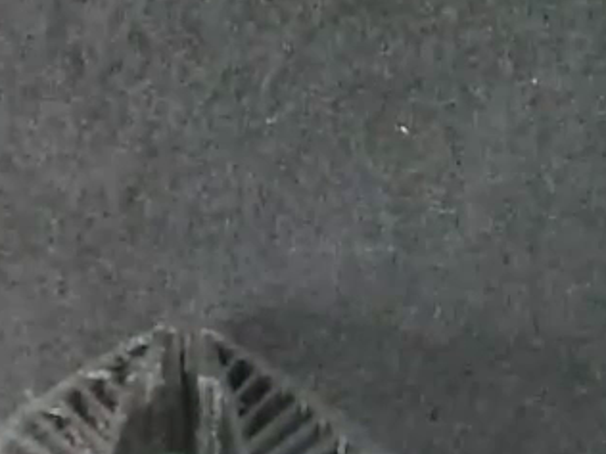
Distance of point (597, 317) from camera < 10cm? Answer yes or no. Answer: No
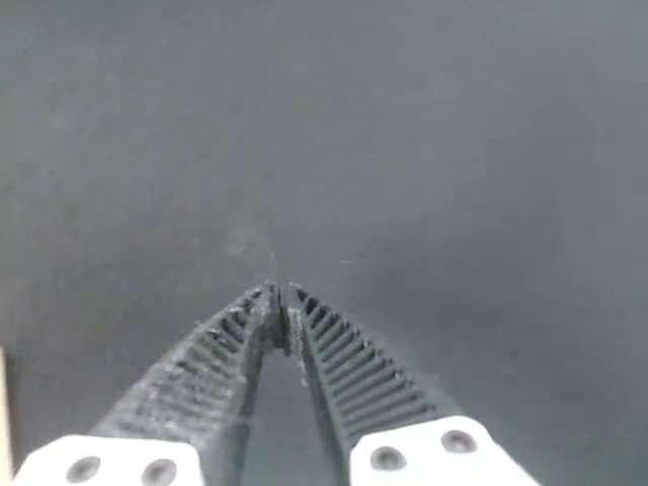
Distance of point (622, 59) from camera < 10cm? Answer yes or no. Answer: No
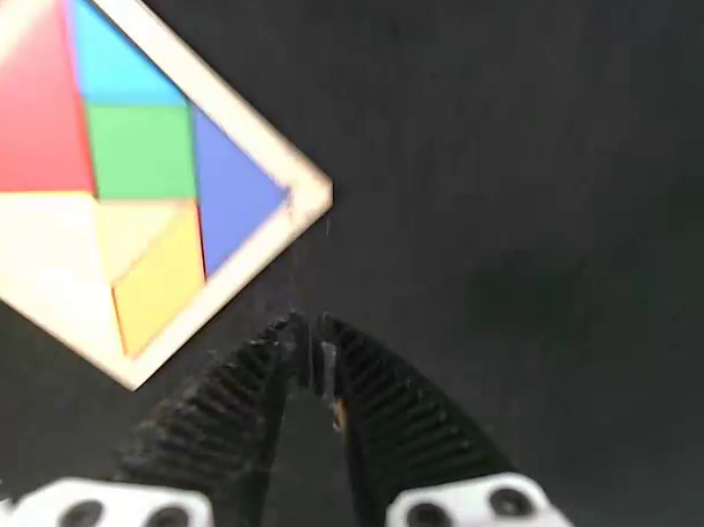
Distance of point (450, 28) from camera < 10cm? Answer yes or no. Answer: No
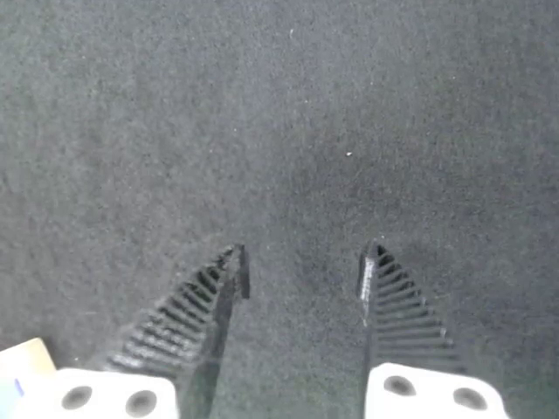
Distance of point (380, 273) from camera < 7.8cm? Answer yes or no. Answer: No
